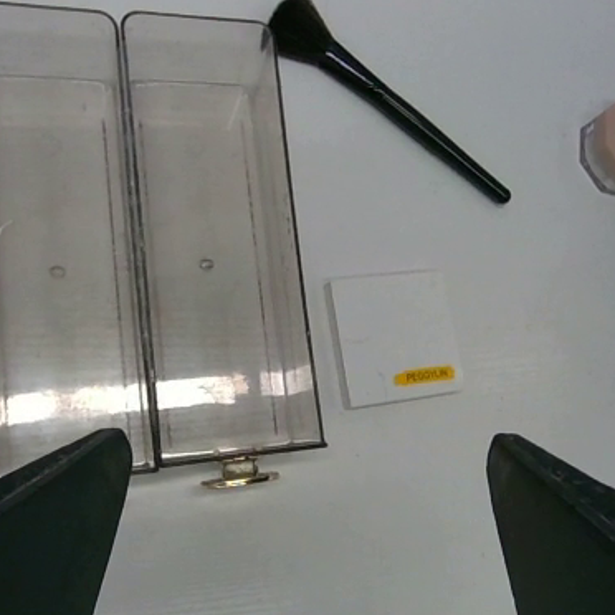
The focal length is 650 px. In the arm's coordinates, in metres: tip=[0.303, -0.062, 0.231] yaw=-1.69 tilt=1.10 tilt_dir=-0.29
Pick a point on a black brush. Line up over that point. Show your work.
Black brush: pixel (303, 37)
Going straight down, the gripper lands at: (195, 473)
Gap right in the picture: about 0.049 m
Gap up in the picture: about 0.264 m
Picture right, in the arm's axes = (cos(yaw), sin(yaw)) = (cos(-1.69), sin(-1.69)) = (-0.119, -0.993)
Picture up, in the arm's axes = (-sin(yaw), cos(yaw)) = (0.993, -0.119)
Move = gap right * picture right + gap up * picture up = 0.049 * (-0.119, -0.993) + 0.264 * (0.993, -0.119) = (0.256, -0.080) m
Target = tip + move = (0.303, -0.062) + (0.256, -0.080) = (0.559, -0.142) m
Length of the move = sqrt(0.256^2 + (-0.080)^2) = 0.268 m
Already lined up (within 0.02 m)? 0.268 >= 0.02, so no
